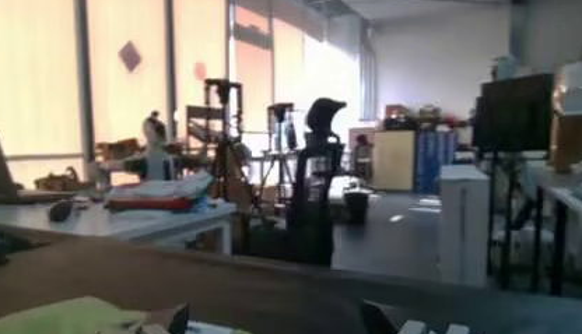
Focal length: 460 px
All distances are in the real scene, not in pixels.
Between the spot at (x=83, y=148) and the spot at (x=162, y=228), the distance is 12 ft.
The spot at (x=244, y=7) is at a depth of 22 ft.
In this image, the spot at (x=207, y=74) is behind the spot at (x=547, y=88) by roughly 13 ft.
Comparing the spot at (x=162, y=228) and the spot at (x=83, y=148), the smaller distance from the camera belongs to the spot at (x=162, y=228).
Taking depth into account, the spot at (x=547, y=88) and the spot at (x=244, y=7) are 18 ft apart.
